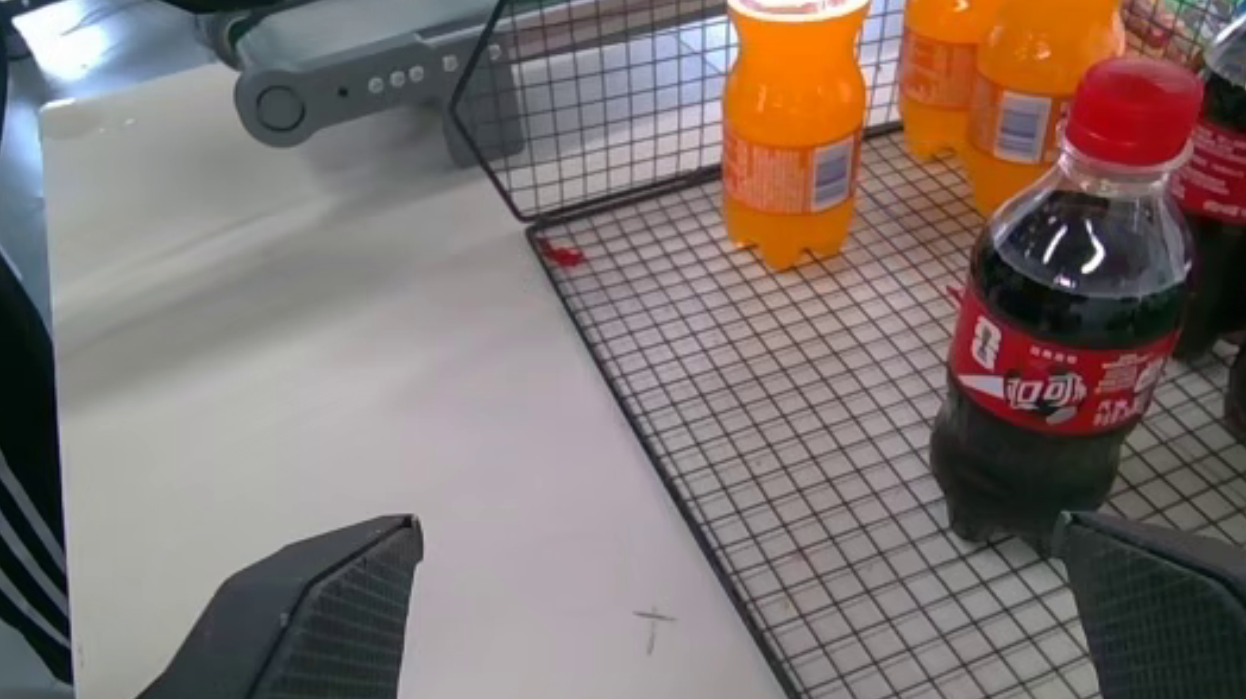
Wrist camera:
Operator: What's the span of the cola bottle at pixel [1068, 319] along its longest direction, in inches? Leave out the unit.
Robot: 6
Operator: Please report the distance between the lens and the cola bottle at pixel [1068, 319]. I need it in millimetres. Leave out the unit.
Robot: 253
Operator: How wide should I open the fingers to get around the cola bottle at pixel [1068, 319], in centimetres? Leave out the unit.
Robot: 6
